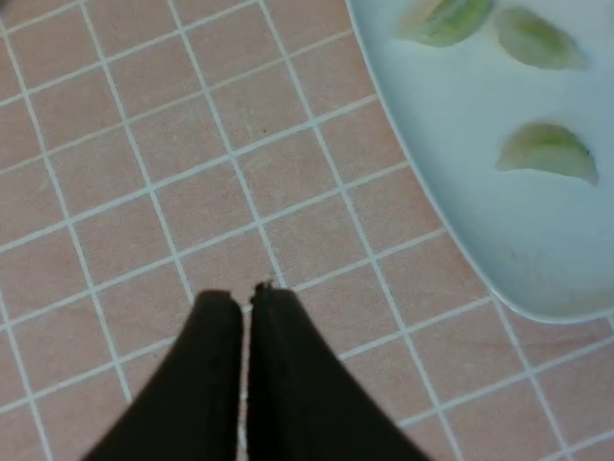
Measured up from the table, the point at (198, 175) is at 0.0 inches.
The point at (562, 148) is 0.7 inches above the table.
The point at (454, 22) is 0.7 inches above the table.
